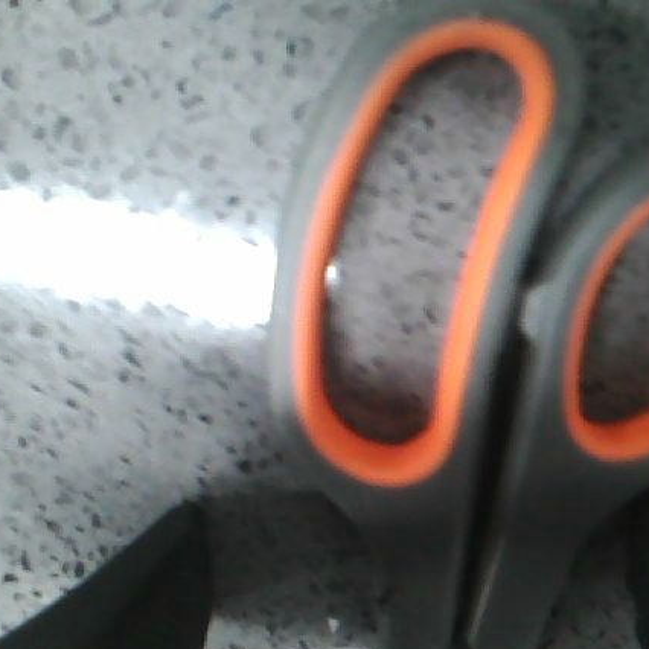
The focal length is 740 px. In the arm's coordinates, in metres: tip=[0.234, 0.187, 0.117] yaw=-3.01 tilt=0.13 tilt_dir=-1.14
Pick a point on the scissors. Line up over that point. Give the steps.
Scissors: at (474, 511)
Spot straight below the gripper: (429, 552)
Offset right in the image ~ 0.007 m
Offset up in the image ~ 0.006 m
Image right, in the arm's axes = (cos(yaw), sin(yaw)) = (cos(-3.01), sin(-3.01)) = (-0.991, -0.131)
Image up, in the arm's axes = (-sin(yaw), cos(yaw)) = (0.131, -0.991)
Move = offset right * image right + offset up * image up = 0.007 * (-0.991, -0.131) + 0.006 * (0.131, -0.991) = (-0.006, -0.007) m
Target = tip + move = (0.234, 0.187) + (-0.006, -0.007) = (0.228, 0.180) m
Distance to move = sqrt((-0.006)**2 + (-0.007)**2) = 0.009 m
Already lined up (within 0.02 m)? 0.009 < 0.02, so yes
